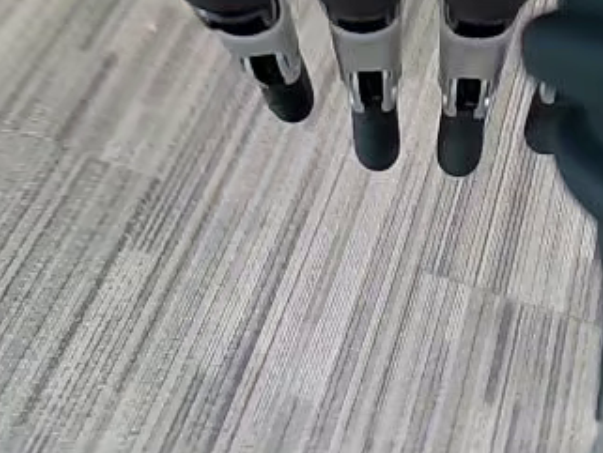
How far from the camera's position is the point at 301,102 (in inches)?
6.76

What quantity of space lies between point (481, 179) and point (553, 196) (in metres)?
0.094

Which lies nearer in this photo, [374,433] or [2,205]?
[374,433]

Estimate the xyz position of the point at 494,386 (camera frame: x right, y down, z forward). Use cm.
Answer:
(20.3, 17.1, 58.9)

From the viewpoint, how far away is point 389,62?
0.144 meters

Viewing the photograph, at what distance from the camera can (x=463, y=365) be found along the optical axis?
0.599m

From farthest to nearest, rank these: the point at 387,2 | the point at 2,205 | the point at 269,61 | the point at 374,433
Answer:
the point at 2,205 > the point at 374,433 > the point at 269,61 > the point at 387,2

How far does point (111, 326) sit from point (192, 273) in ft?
0.292

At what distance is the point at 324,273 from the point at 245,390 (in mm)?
145

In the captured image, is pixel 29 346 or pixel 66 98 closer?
pixel 29 346

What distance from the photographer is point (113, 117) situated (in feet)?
2.373

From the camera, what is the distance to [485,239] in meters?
0.662

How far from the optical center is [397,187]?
69.2cm

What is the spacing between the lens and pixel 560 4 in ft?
0.192

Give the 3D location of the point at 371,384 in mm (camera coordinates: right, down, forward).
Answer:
(70, 163, 593)

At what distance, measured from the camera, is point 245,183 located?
69.1 cm

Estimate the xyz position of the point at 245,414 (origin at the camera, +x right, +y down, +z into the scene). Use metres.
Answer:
(-0.053, 0.183, 0.584)

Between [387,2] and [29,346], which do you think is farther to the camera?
[29,346]

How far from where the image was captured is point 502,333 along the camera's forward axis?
61.4cm

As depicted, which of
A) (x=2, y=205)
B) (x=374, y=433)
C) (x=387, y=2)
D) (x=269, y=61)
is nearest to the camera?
(x=387, y=2)

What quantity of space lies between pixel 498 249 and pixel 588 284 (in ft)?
0.383

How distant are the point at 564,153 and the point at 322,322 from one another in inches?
22.38

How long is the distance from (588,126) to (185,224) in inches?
24.71
